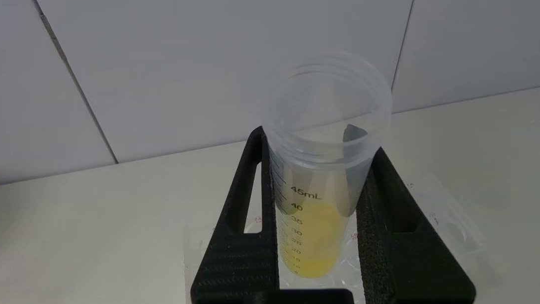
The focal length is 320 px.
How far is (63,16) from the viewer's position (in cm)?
31.0

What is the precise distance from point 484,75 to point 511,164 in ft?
0.52

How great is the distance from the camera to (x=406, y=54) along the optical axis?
0.43 metres

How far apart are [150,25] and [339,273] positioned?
0.31 metres

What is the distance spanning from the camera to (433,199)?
14.87 inches

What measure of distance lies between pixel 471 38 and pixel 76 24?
0.49 meters

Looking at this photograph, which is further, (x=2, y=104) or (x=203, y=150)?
(x=203, y=150)

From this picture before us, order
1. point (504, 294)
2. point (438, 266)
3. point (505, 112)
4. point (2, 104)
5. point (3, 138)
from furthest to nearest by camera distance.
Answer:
1. point (505, 112)
2. point (3, 138)
3. point (2, 104)
4. point (504, 294)
5. point (438, 266)

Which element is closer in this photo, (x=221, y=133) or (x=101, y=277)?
(x=101, y=277)

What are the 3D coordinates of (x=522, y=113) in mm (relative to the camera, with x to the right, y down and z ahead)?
(407, -61, 491)

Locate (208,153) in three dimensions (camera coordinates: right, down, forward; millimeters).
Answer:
(-85, 2, 452)

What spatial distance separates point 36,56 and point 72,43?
0.127ft

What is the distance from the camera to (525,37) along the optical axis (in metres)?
0.45

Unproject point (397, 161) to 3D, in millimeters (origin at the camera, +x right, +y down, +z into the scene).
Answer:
(173, 13, 425)

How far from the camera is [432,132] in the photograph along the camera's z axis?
1.525 ft

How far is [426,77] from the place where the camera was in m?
0.46

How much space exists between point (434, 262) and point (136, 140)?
16.35 inches

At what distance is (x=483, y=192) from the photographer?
1.252 ft

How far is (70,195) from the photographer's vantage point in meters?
0.41

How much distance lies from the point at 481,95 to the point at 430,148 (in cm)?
17.1

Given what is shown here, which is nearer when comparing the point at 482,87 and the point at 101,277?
the point at 101,277

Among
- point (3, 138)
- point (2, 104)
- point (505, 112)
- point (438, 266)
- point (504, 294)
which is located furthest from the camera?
point (505, 112)

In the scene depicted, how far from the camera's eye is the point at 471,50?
0.45 m
